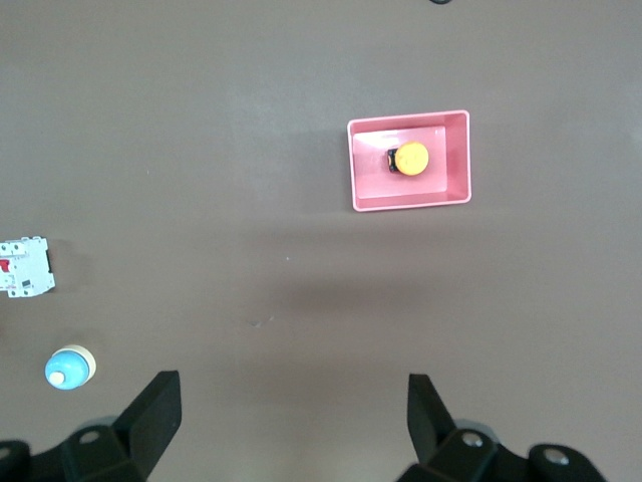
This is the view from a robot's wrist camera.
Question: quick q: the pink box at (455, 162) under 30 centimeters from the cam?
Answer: Nope.

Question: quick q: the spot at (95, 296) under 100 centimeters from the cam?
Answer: Yep.

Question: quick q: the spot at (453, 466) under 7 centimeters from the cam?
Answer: Nope.

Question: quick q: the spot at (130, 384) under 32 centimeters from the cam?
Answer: Nope.

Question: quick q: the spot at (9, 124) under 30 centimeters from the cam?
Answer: Nope.

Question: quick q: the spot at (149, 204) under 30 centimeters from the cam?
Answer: Nope.

